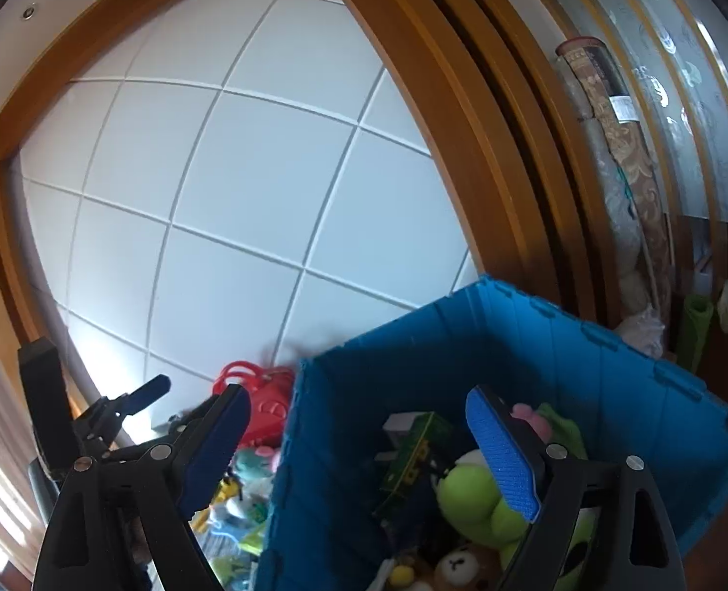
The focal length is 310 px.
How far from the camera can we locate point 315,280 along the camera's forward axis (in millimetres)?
821

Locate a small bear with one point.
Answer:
[457, 568]

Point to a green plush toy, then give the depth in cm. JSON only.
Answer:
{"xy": [475, 500], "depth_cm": 22.3}

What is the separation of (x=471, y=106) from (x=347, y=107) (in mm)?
330

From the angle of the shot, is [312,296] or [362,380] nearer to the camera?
[362,380]

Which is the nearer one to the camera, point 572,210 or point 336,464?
point 336,464

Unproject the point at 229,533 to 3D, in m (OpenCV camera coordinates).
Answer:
(-0.319, 0.567, 0.516)

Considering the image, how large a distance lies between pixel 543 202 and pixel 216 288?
929 millimetres

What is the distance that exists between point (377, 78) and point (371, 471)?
970 millimetres

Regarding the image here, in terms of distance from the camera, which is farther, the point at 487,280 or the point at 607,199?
the point at 607,199

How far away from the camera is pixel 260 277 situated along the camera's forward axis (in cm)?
80.2

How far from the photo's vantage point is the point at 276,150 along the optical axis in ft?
2.399

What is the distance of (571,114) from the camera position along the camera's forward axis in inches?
24.87

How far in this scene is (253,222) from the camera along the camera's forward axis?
767 millimetres

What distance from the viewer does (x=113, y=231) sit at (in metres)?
0.709

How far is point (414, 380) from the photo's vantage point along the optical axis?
0.605m

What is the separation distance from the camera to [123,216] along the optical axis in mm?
706

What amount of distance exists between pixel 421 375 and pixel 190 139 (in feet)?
2.815

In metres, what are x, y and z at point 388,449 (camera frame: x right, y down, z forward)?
(0.055, 0.341, 0.623)
